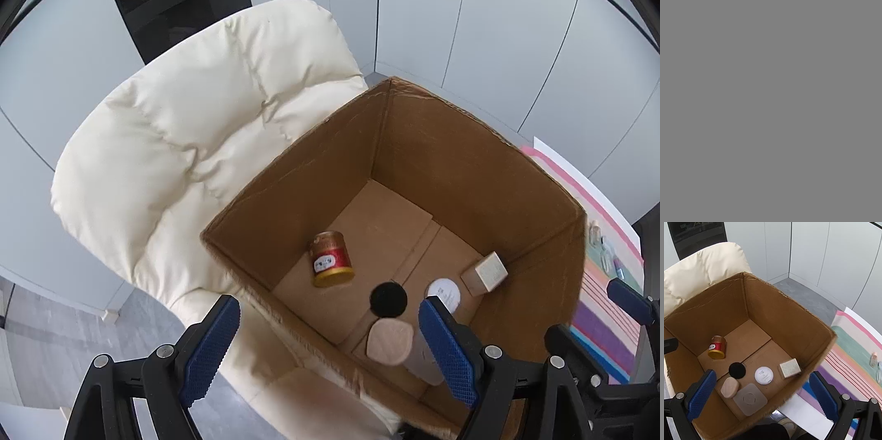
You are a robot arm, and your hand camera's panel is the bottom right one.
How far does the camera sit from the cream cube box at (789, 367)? 320 millimetres
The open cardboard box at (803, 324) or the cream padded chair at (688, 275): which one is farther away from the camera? the cream padded chair
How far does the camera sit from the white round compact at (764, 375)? 347 millimetres
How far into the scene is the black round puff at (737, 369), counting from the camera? 361 millimetres
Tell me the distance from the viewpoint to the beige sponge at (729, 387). 311 millimetres
